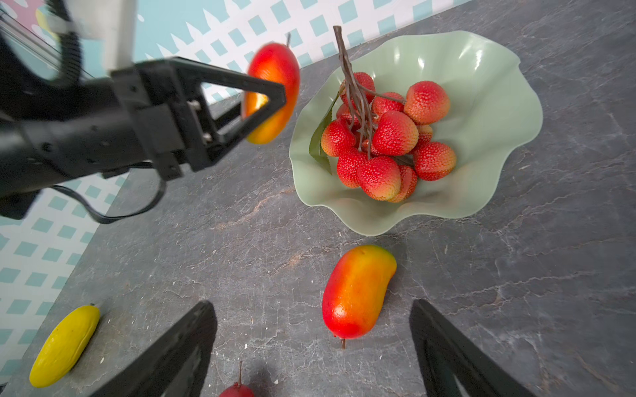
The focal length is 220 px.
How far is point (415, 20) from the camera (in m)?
0.399
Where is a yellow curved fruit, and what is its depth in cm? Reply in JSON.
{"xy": [67, 341], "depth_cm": 37.3}
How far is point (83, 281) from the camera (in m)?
0.521
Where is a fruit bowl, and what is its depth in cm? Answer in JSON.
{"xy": [493, 120], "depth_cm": 19.2}
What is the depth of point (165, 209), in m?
0.486
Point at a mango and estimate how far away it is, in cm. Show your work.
Pixel: (365, 269)
Edge pixels: (328, 280), (383, 301)
Size in the image = sqrt((383 - 328)^2 + (301 - 280)^2) = 59 px
Physical size: about 4.9 cm
Depth = focal length * physical size / size in the image = 220 * 4.9 / 59 = 18.3 cm
